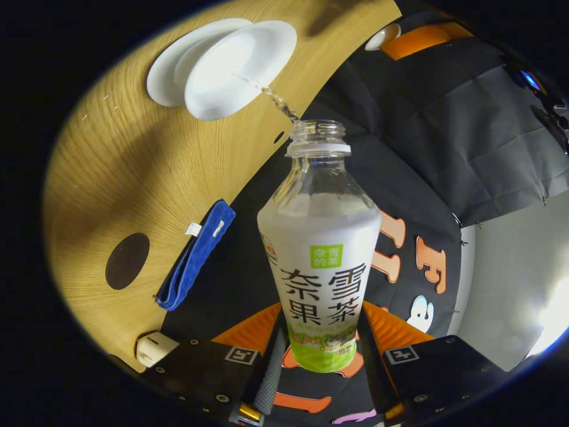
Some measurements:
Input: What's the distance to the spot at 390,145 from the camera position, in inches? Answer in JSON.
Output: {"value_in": 26.7}
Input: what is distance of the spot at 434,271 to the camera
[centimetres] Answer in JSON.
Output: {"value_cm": 57.1}
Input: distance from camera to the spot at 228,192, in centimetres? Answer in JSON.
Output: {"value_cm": 39.0}
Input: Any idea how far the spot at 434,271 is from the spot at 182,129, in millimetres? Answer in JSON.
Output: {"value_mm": 906}
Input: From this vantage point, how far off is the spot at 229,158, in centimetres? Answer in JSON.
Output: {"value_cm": 26.8}
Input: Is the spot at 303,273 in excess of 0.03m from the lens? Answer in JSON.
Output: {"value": true}
